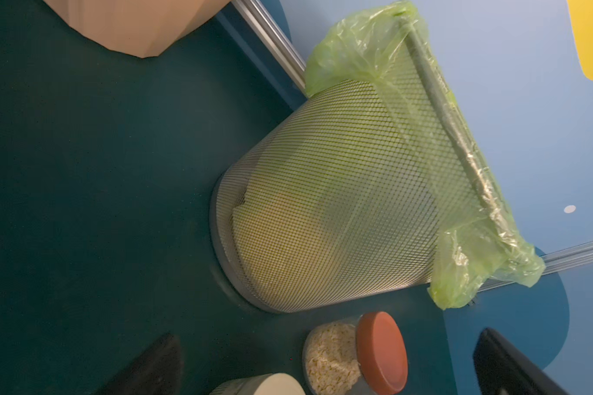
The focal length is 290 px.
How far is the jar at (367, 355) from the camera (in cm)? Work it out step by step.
Actual size ≈ 12.1 cm
Endpoints: (303, 363), (405, 351)
Size in pixels = √((405 - 303)² + (363 - 351)²) = 103 px
Depth = focal length · actual size / size in pixels = 290 · 12.1 / 103 = 34.1 cm
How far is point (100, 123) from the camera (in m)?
0.28
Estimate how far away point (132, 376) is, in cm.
7.0
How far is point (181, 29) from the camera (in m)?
0.31
